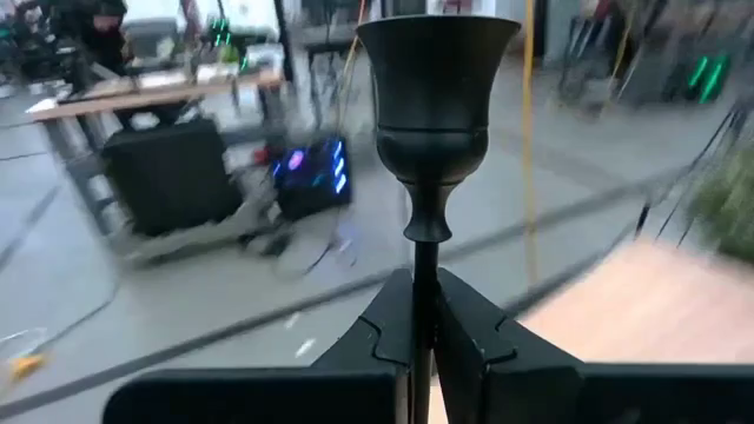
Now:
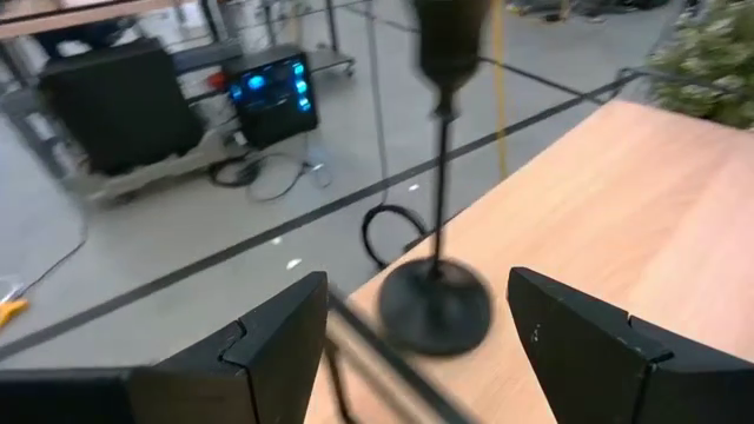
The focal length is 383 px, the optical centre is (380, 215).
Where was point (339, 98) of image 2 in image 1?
[375, 177]
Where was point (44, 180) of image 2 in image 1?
[92, 236]
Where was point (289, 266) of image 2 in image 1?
[300, 351]
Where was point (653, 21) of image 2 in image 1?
[703, 118]
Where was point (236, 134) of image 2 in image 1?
[272, 205]
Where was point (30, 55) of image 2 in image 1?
[105, 127]
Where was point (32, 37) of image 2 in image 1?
[111, 111]
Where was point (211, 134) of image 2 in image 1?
[247, 205]
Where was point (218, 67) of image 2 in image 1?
[264, 143]
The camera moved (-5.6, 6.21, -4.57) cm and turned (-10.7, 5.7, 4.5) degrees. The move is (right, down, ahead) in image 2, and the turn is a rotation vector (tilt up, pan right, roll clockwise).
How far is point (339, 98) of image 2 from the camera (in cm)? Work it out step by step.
In image 1: (375, 177)
Lens distortion: small
Corrected for the turn = (375, 177) rotated by (10.7, -5.7, -4.5) degrees = (330, 104)
Parallax in x = 330 - 339 = -9 px, too small to triangulate
Estimated depth ≈ 283.3 cm
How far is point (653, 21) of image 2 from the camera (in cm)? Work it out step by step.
In image 1: (703, 118)
Lens distortion: small
Corrected for the turn = (703, 118) rotated by (10.7, -5.7, -4.5) degrees = (651, 24)
Parallax in y = 24 - 21 = 3 px, too small to triangulate
Estimated depth ≈ 375.4 cm
